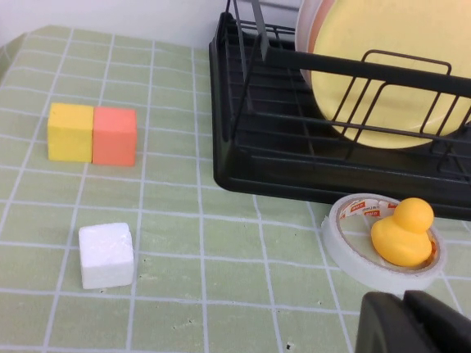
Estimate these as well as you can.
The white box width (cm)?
3.3
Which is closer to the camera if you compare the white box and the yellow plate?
white box
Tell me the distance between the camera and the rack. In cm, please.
44.4
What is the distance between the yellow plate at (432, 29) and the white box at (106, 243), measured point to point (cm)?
35.0
